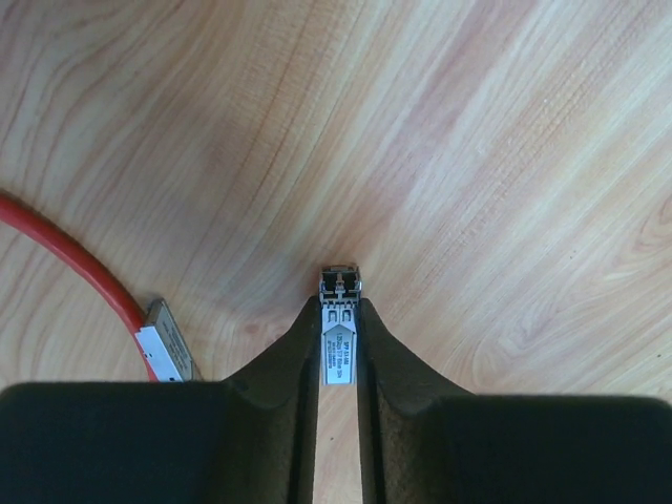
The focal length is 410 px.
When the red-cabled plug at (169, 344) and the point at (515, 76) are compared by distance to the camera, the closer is the point at (515, 76).
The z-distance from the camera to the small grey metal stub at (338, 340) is 0.147 metres.
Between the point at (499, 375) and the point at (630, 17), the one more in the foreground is the point at (630, 17).
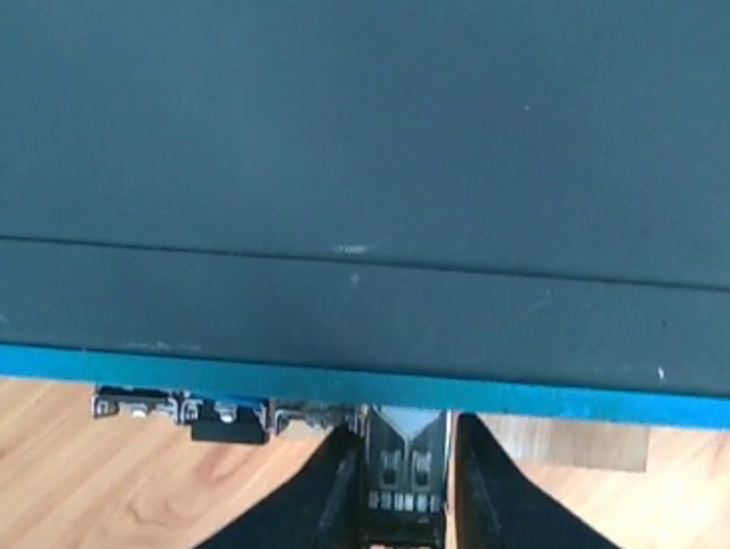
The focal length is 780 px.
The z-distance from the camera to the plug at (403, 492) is 0.122 metres.
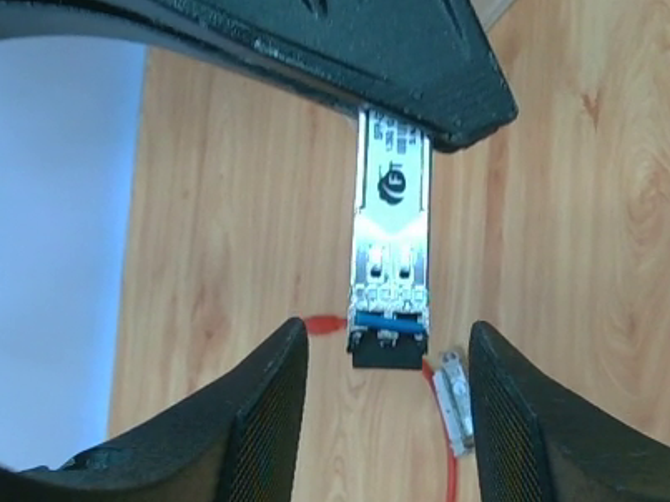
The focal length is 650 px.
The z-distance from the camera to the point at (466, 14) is 0.107 metres.
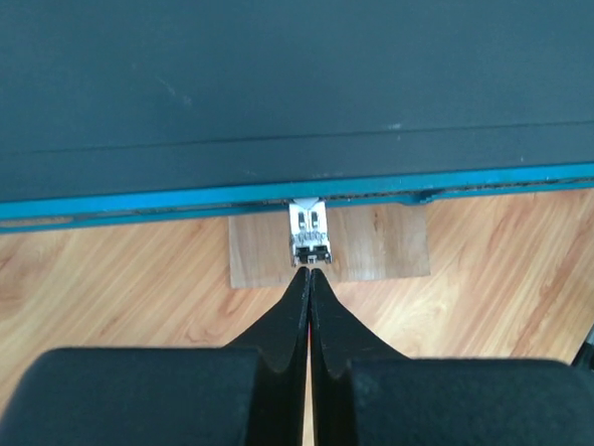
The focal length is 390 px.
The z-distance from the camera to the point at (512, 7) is 0.146 metres.
